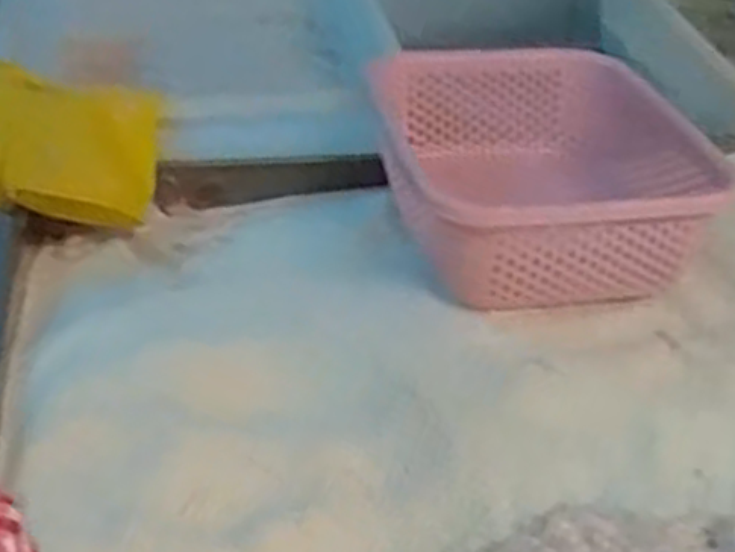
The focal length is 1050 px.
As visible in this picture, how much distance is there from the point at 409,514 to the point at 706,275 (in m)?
0.284

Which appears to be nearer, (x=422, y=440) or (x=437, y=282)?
(x=422, y=440)

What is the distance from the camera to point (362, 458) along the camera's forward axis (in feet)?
2.164

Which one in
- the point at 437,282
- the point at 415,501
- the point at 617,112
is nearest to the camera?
the point at 415,501

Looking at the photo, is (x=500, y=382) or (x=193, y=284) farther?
(x=193, y=284)

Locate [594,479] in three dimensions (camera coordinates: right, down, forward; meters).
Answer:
(0.137, 0.123, 0.622)

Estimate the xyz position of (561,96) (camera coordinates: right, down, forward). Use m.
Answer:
(0.159, -0.148, 0.852)

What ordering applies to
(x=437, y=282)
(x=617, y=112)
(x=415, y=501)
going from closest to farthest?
(x=415, y=501), (x=437, y=282), (x=617, y=112)

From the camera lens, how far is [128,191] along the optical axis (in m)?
0.816

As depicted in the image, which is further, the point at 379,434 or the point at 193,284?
the point at 193,284

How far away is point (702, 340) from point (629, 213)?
11.2cm

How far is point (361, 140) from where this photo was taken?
2.818ft

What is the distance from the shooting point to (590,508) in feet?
1.958

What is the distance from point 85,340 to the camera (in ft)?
2.454

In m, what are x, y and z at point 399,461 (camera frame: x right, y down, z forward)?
(0.020, 0.116, 0.655)

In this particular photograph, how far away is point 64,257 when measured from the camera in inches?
34.58

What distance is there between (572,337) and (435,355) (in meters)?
0.094

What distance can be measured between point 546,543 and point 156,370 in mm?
291

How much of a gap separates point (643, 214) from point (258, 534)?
1.035 ft

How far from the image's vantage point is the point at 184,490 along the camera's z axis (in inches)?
25.86

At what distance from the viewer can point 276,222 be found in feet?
2.692

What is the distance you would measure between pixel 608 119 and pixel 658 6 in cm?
19.4

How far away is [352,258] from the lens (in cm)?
78.2
